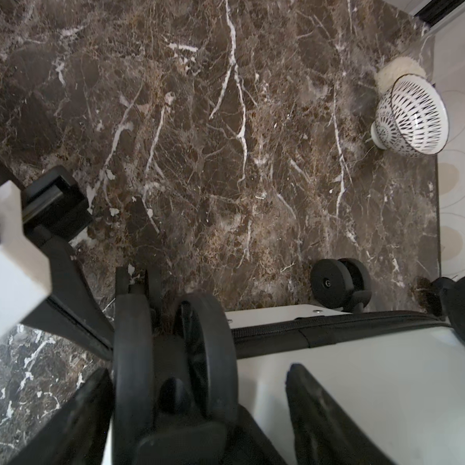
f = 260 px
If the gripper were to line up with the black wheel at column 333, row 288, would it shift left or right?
right
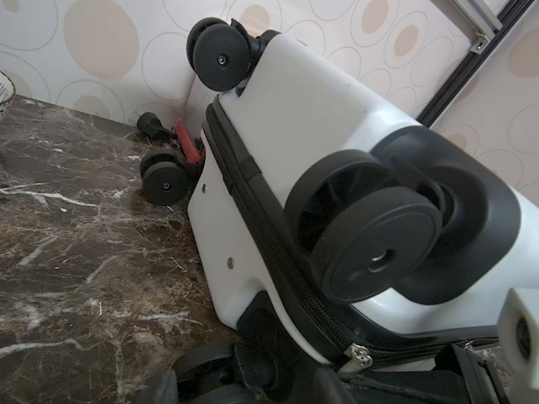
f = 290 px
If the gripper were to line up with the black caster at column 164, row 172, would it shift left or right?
left
